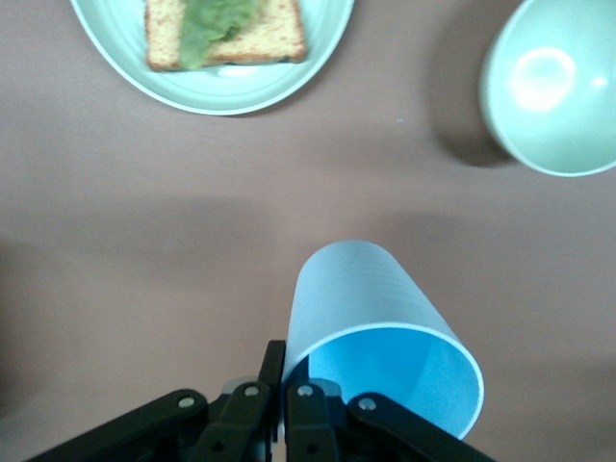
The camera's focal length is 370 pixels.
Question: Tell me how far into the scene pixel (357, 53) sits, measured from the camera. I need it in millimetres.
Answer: about 291 mm

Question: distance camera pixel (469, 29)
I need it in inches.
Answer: about 11.3 in

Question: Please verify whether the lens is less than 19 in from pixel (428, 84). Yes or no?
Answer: yes

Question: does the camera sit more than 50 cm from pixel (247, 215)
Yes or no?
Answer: no

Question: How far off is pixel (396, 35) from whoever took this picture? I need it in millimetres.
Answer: about 287 mm

